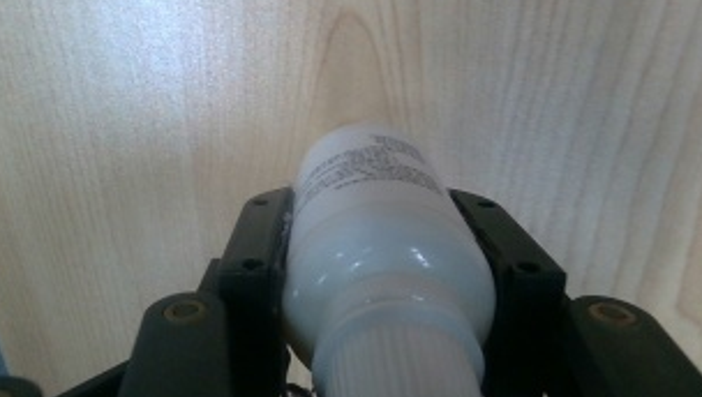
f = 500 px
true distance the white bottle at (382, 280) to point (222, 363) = 2.4cm
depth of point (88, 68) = 13.4cm
